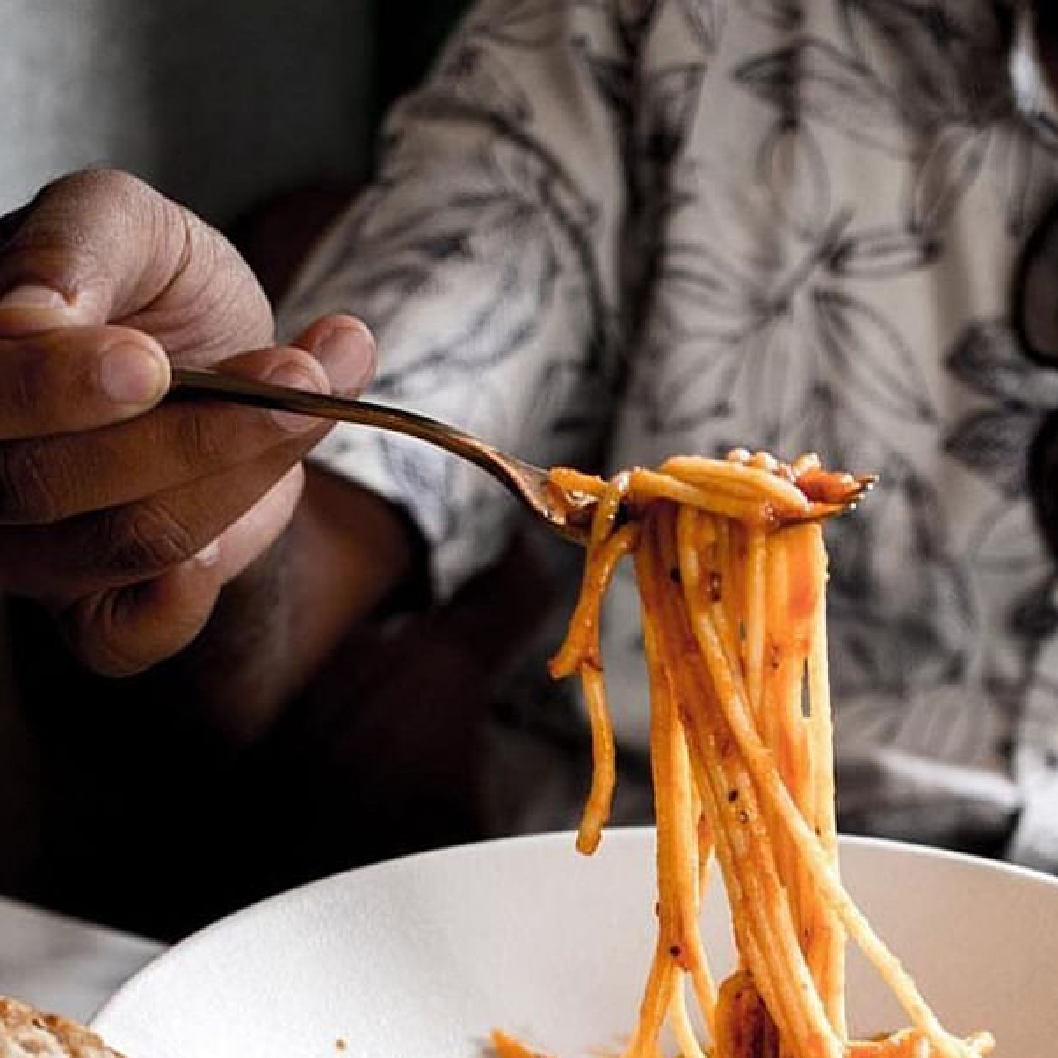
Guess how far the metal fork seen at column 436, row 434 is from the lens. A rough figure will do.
roughly 65 centimeters

